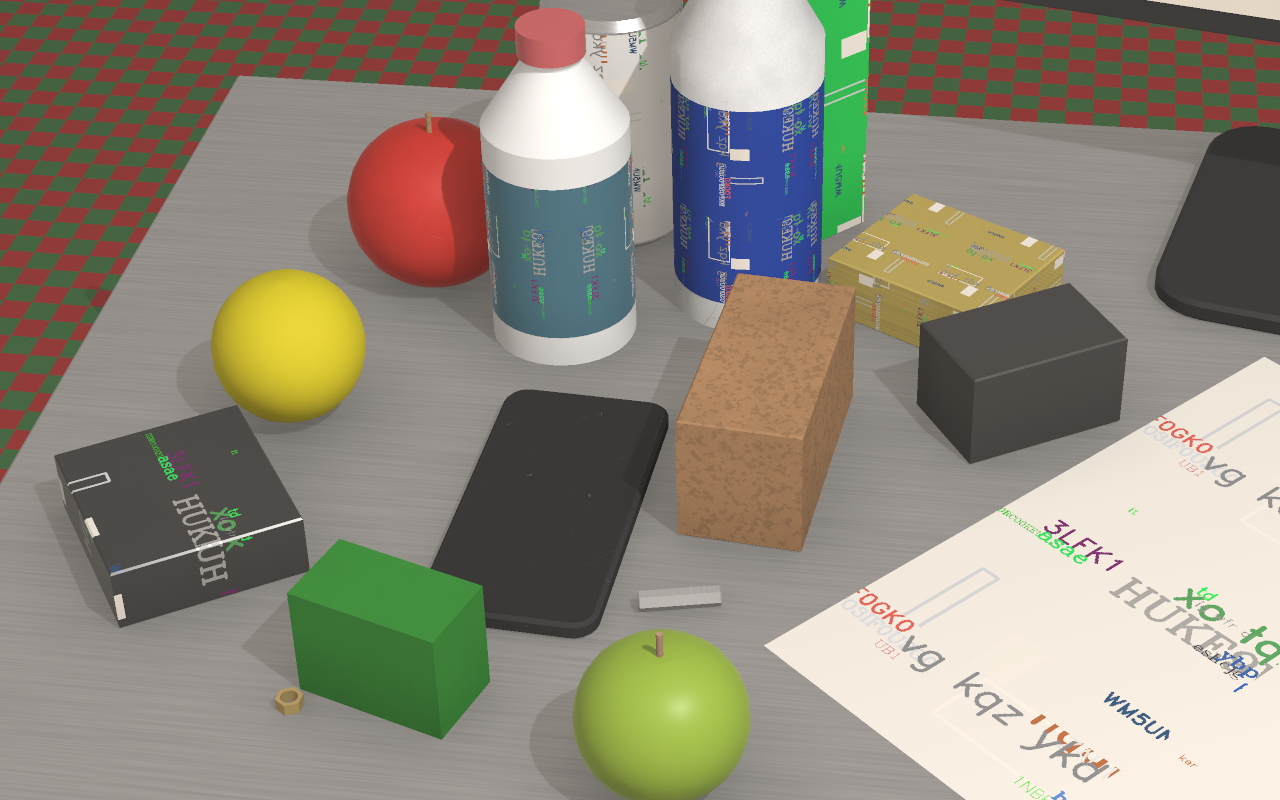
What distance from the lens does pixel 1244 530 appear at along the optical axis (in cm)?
106.2

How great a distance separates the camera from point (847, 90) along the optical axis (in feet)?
3.963

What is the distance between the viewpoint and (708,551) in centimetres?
106.0

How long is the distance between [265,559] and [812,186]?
0.985 ft

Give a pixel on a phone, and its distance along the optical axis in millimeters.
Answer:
(553, 508), 1072 millimeters

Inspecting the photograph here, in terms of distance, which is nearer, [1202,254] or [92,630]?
[92,630]

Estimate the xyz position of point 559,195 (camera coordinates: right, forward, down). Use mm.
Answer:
(-35, 1117, -88)

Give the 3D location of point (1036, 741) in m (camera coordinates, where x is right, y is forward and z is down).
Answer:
(0.147, 0.965, 0.127)

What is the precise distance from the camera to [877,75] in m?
3.291

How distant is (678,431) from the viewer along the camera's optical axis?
3.403 ft

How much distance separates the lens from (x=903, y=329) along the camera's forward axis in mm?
1173

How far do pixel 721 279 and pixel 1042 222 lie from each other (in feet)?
0.595

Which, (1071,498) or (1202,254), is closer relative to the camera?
(1071,498)

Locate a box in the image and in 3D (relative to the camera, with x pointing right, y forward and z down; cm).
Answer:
[765,412], at (5.0, 103.8, 0.5)

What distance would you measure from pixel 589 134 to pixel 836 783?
0.313 meters

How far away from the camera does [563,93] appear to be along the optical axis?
3.625 feet

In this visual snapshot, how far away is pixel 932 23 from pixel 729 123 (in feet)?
7.652

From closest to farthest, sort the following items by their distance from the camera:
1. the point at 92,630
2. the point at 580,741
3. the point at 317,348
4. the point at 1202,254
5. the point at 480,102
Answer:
the point at 580,741
the point at 92,630
the point at 317,348
the point at 1202,254
the point at 480,102

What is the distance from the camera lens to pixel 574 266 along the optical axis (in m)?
1.139
